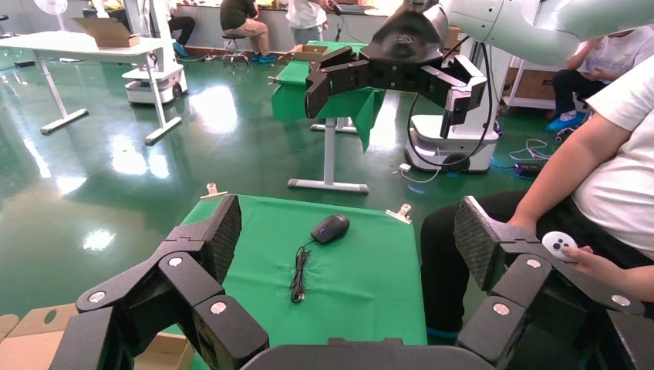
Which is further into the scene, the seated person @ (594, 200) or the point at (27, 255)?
the point at (27, 255)
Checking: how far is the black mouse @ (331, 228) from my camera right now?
80.9 cm
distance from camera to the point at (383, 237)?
82.7 cm
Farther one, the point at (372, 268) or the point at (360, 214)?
the point at (360, 214)
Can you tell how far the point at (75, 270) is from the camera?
164.7 cm
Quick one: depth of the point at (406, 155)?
260.5 cm
